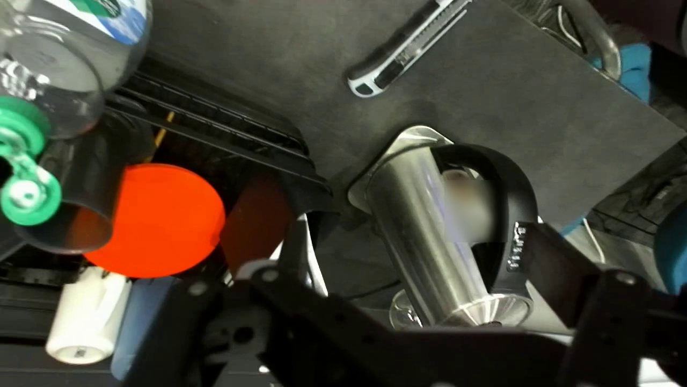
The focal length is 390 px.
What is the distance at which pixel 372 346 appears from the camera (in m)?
0.08

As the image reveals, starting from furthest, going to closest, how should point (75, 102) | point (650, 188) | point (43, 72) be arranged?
point (650, 188)
point (75, 102)
point (43, 72)

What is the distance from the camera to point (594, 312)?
9.3 centimetres

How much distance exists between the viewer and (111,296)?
0.52m

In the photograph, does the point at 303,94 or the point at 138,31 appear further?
the point at 303,94

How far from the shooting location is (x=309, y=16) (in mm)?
394

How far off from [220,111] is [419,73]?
0.764ft

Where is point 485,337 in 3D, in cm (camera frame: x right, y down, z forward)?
(3.3, 3.4, 9.3)

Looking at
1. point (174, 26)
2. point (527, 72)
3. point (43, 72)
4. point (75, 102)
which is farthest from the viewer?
point (527, 72)

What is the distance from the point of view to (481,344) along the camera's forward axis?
9.0 cm

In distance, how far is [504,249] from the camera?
373mm

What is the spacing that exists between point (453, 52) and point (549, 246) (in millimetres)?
365

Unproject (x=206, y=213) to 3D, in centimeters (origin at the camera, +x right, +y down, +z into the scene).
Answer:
(-16.1, 2.3, 46.0)

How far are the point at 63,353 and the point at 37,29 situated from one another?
43.0 cm

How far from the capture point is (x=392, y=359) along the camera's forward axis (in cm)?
7.5

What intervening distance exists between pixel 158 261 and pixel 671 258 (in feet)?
7.19

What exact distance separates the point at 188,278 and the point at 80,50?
14.45 inches

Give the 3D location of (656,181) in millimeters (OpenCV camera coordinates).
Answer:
(1702, -63, 2150)

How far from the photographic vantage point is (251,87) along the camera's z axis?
43.6 centimetres

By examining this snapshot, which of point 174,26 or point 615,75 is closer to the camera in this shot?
point 174,26

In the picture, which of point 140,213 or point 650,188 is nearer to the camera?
point 140,213

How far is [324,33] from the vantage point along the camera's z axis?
409 millimetres

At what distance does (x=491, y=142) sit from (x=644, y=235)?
244.9 cm
